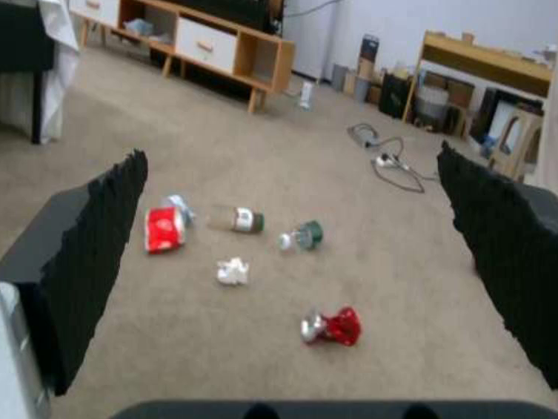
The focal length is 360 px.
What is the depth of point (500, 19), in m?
4.351
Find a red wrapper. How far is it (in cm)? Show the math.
Location: (164, 227)
Edge pixels: (145, 231), (184, 229)
Size in the image = sqrt((184 - 145)^2 + (231 - 229)^2) = 39 px
Real size: about 9.6 cm
Depth = focal length * real size / size in the image = 360 * 9.6 / 39 = 88.6 cm
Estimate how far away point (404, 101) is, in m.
4.004
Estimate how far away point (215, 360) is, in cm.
65.4
